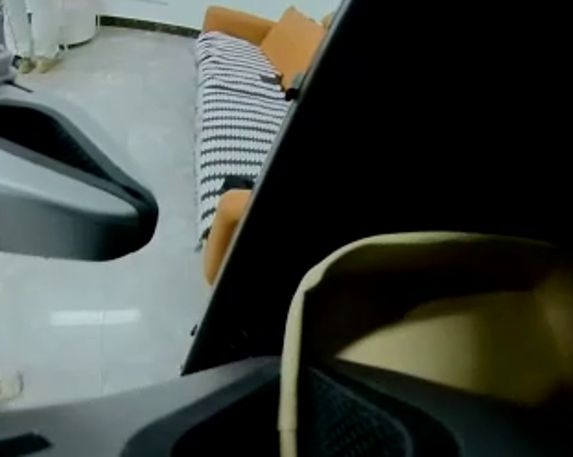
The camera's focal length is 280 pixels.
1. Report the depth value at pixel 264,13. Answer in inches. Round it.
83 inches
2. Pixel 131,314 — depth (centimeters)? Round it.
86 centimeters
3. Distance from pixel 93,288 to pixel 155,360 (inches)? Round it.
13 inches
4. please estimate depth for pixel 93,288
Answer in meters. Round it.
0.84 meters
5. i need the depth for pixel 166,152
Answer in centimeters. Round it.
132 centimeters
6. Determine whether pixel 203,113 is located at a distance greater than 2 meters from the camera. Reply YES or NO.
NO
